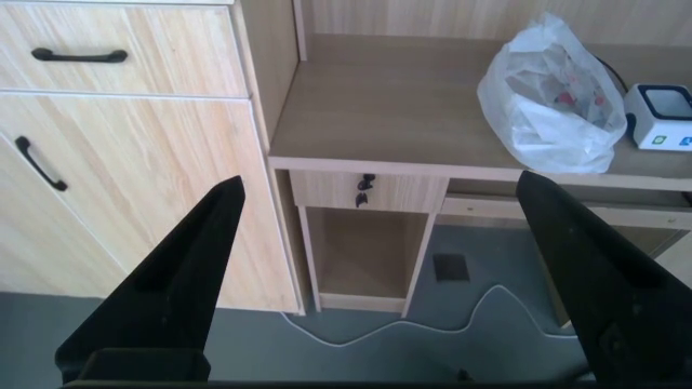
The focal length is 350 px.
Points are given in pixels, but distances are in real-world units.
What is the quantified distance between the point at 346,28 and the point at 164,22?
454 mm

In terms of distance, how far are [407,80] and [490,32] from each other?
249mm

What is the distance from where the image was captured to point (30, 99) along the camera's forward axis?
47.7 cm

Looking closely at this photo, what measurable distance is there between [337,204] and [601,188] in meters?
0.440

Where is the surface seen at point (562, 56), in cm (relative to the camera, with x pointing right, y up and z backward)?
(38.5, 25.4, -61.6)

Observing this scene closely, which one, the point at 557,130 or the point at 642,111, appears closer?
the point at 557,130

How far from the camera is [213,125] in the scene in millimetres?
493

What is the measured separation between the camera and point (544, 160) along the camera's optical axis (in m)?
0.495

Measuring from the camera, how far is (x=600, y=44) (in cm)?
75.1

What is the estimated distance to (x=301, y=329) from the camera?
0.945 m

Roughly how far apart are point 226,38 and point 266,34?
3.88 inches

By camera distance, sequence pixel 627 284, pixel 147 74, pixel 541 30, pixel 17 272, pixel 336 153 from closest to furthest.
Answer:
pixel 627 284 → pixel 147 74 → pixel 336 153 → pixel 541 30 → pixel 17 272

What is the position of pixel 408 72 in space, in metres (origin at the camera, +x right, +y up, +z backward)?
(0.123, 0.246, -0.677)

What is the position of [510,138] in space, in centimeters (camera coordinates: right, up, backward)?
(23.7, 8.8, -49.9)

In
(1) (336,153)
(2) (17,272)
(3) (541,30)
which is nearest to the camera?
(1) (336,153)

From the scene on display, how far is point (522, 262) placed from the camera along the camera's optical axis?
1.068 m

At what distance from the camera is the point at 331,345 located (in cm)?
92.1

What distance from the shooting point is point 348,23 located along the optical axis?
0.752m

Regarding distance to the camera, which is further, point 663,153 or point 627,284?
point 663,153

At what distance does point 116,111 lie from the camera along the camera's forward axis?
0.483 metres

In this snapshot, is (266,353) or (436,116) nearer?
(436,116)

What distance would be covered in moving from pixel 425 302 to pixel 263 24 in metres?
0.811

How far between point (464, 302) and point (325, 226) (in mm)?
445
